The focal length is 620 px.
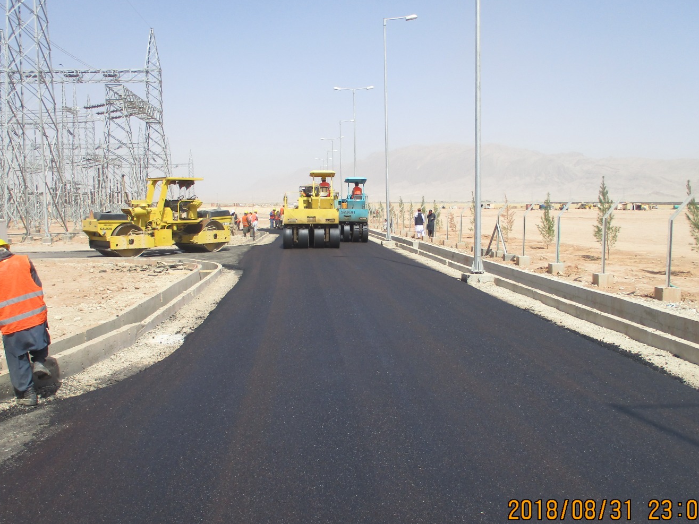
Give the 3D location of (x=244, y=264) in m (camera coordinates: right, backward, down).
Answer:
(-3.74, -22.11, 0.08)

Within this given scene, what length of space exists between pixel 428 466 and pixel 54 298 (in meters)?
11.0

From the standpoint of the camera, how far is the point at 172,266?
20.2 m

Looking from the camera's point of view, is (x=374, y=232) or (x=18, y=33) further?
(x=374, y=232)

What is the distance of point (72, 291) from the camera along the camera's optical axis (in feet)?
47.3

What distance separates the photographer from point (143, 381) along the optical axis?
7307 mm

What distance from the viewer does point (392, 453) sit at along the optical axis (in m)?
5.05

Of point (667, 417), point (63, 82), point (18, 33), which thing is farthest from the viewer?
point (63, 82)

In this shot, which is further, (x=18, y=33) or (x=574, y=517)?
(x=18, y=33)

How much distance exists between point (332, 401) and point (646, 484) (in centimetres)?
302

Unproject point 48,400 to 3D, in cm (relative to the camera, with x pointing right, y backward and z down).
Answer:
(-327, -667, 150)

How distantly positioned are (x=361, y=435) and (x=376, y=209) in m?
59.7

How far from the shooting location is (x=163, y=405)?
6.35 metres

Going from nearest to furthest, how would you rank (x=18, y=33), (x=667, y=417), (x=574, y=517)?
(x=574, y=517) → (x=667, y=417) → (x=18, y=33)

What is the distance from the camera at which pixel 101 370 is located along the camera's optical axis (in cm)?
784

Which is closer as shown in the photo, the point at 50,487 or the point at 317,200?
the point at 50,487

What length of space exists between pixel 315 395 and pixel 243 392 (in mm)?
814

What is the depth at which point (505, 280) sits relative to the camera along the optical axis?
15.4 metres

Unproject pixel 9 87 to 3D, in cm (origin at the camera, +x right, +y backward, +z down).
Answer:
(-1494, -2735, -764)

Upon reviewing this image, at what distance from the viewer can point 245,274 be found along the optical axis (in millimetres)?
18783

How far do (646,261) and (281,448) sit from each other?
19.2m

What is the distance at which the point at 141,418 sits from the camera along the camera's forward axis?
19.6 feet

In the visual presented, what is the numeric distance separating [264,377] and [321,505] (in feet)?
10.8
